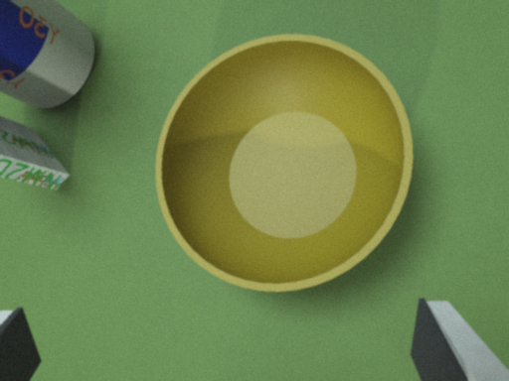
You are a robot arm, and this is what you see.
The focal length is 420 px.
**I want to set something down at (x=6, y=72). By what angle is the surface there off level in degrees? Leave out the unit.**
90

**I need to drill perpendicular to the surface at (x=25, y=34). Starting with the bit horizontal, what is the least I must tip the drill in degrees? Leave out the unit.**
0

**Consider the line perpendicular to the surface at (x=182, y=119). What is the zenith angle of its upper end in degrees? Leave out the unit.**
79

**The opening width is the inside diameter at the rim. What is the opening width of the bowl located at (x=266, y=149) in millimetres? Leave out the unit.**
88

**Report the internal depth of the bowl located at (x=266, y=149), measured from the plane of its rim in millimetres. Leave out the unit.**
29

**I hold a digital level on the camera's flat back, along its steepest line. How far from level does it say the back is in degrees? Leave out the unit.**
20

